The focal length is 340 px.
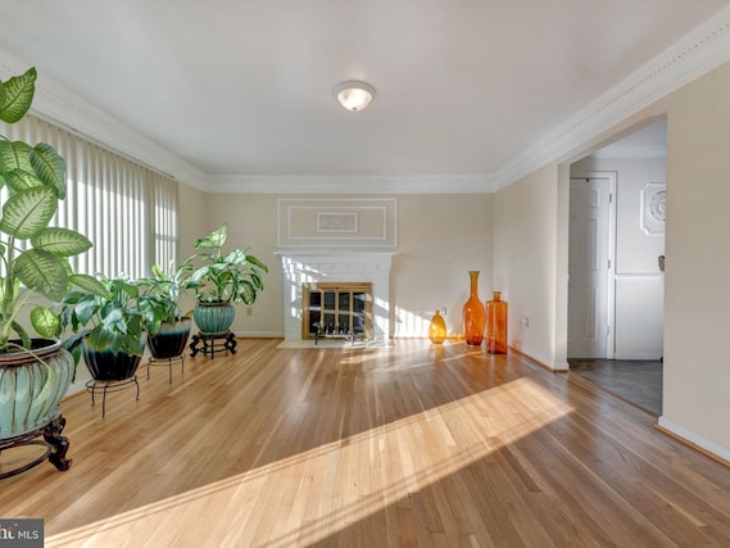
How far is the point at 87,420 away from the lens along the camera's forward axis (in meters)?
2.36

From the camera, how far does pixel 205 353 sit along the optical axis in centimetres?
409

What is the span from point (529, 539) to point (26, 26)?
352cm

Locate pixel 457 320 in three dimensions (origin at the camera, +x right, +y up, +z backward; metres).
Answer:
(1.39, -0.69, -5.07)

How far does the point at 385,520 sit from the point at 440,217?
4.28m

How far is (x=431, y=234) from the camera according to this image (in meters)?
5.12

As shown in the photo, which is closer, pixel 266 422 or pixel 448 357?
pixel 266 422

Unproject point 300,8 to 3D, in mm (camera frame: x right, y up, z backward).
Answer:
(-326, 1355, -1723)

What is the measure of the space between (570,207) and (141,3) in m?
4.23

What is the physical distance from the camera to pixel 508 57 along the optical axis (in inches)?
82.6

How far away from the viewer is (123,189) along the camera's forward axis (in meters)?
3.44

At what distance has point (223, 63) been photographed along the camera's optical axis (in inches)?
86.3

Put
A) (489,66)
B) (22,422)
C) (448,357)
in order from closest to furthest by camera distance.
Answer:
(22,422)
(489,66)
(448,357)

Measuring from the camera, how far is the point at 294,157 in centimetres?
409

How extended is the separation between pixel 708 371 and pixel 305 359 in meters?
3.37

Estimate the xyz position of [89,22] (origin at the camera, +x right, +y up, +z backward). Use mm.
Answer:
(-1489, 1359, -1828)

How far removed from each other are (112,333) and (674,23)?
149 inches

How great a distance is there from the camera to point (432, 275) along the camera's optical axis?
5.11 m

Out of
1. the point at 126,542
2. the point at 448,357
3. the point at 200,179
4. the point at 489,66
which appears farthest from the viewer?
the point at 200,179

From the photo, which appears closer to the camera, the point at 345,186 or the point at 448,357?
the point at 448,357

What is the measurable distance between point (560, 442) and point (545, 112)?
8.47ft

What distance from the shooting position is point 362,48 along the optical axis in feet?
6.61

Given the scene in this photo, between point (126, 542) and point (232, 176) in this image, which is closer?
point (126, 542)
